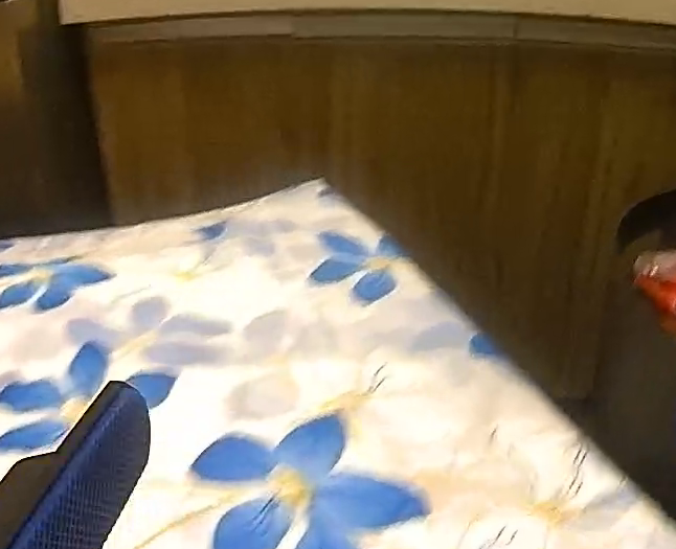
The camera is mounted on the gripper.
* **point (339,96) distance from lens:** 33.7 inches
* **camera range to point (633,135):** 32.2 inches
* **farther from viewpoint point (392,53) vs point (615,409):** point (392,53)
